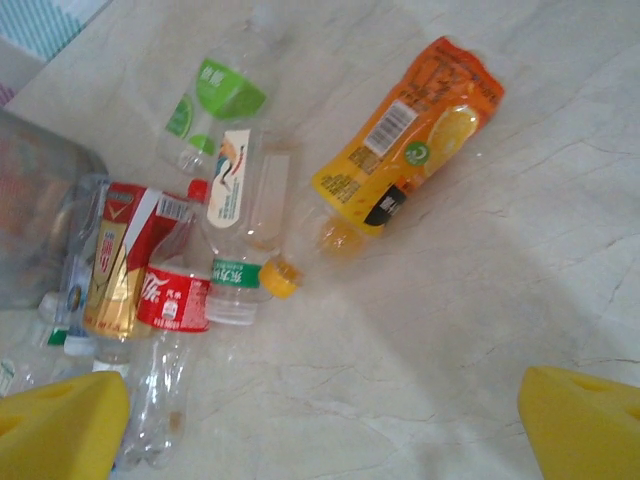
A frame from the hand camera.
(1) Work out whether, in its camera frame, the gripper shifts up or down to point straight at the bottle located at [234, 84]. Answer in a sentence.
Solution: As shown by the wrist cam, the gripper reaches the bottle located at [234, 84] in aim by moving up.
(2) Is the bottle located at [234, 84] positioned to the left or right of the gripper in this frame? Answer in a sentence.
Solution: The bottle located at [234, 84] lies to the gripper's left.
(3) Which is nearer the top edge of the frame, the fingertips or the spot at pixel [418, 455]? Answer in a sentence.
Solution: The fingertips are nearer the top of the frame than the spot at pixel [418, 455].
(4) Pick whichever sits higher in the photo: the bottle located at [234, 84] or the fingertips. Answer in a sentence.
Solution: The bottle located at [234, 84] is higher in the photo.
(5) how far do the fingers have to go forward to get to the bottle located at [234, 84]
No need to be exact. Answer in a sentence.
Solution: Along the gripper's pointing direction, the bottle located at [234, 84] lies ahead of the fingertips by 11 inches.
